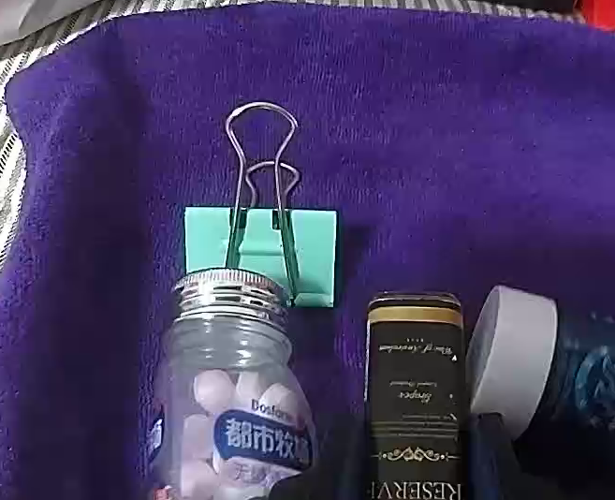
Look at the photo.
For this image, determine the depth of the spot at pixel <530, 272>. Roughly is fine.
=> about 16 centimetres
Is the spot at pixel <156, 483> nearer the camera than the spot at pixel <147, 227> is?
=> yes
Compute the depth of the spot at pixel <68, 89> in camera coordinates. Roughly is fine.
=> about 16 centimetres
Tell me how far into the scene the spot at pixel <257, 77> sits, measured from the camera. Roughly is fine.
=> about 19 centimetres
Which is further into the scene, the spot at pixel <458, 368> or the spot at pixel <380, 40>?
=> the spot at pixel <380, 40>
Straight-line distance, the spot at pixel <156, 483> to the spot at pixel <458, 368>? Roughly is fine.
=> about 7 centimetres
